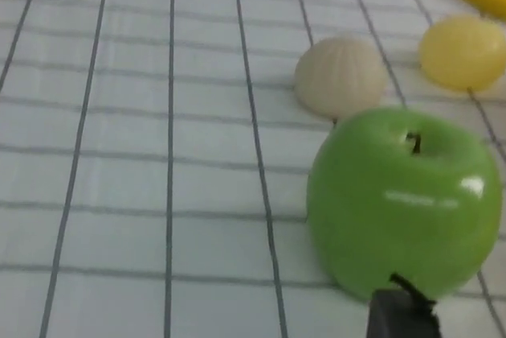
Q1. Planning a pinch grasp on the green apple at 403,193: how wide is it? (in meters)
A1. 0.077

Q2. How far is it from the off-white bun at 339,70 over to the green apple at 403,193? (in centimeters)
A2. 14.7

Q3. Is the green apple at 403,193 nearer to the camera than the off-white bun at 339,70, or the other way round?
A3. green apple

